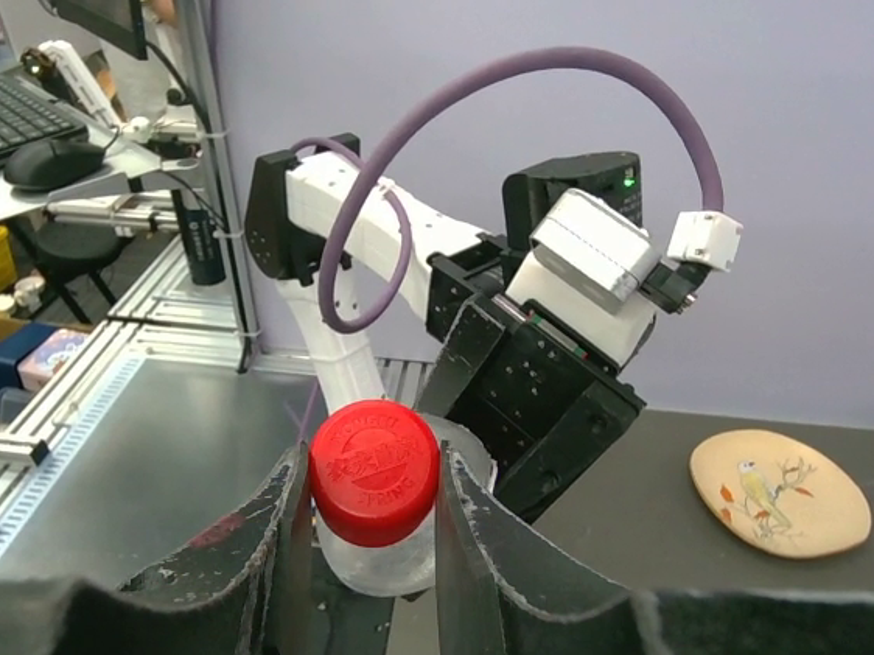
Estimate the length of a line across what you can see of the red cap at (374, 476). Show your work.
Physical size ≈ 3.3 cm
Endpoints: (374, 400), (374, 546)
Size in the image = 546 - 400 = 146 px
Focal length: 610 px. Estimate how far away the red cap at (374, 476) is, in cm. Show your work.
Distance = focal length * physical size / size in the image = 610 * 3.3 / 146 = 13.8 cm
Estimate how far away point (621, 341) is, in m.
0.246
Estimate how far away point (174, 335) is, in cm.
104.5
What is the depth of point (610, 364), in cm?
25.2
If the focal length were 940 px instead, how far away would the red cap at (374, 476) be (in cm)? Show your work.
Distance = focal length * physical size / size in the image = 940 * 3.3 / 146 = 21.2 cm
